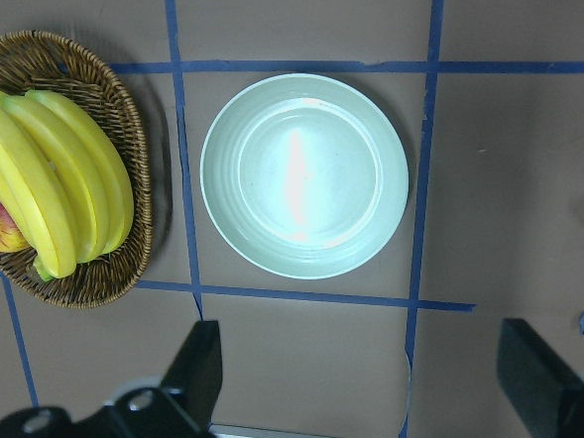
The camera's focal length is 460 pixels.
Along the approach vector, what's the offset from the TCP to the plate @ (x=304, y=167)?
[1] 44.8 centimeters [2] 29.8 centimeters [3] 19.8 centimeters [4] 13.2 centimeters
[2]
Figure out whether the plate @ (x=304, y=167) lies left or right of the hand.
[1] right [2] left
[2]
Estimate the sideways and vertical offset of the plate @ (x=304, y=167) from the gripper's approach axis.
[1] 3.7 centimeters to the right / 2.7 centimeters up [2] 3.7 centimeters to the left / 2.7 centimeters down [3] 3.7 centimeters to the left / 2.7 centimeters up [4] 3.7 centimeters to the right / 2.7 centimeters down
[3]
